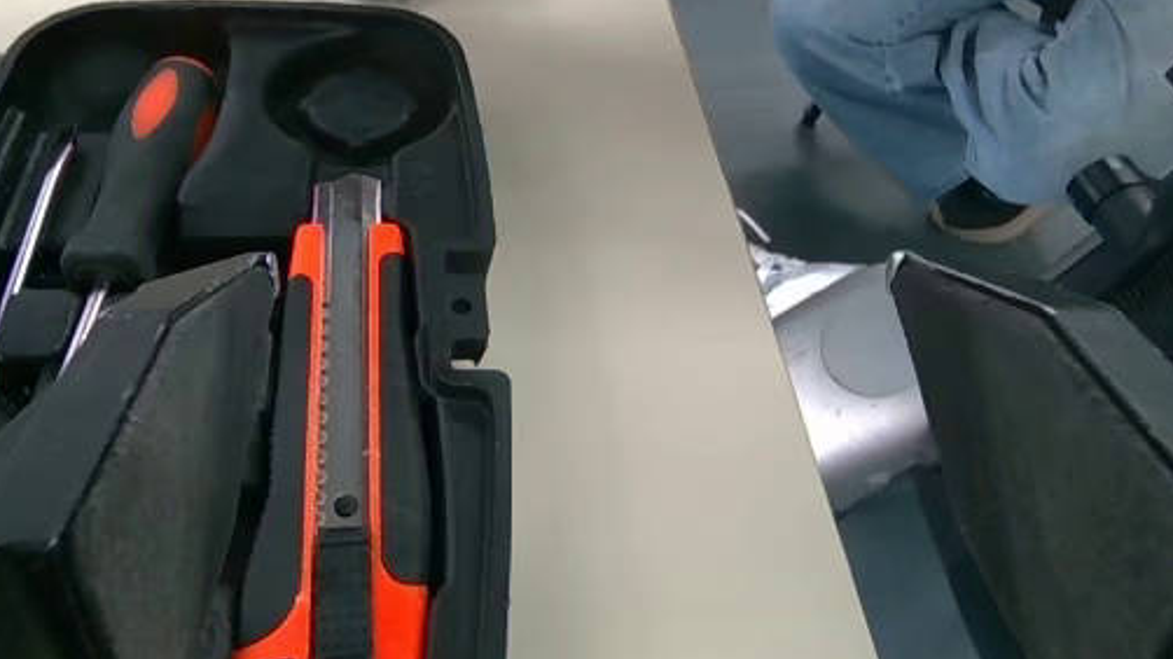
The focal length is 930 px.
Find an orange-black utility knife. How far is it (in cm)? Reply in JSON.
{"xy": [332, 627], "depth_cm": 18.4}
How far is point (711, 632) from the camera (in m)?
0.208
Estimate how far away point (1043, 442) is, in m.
0.076
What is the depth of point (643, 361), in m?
0.254
